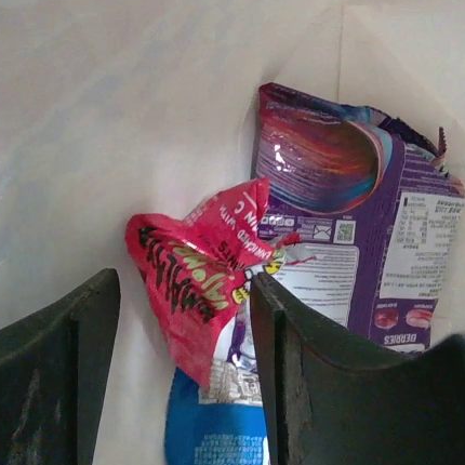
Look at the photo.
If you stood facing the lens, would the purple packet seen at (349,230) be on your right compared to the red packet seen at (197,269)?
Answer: no
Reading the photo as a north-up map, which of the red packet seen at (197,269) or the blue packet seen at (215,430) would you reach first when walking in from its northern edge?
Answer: the red packet
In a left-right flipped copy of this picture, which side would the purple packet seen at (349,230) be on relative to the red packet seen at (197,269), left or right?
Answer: left
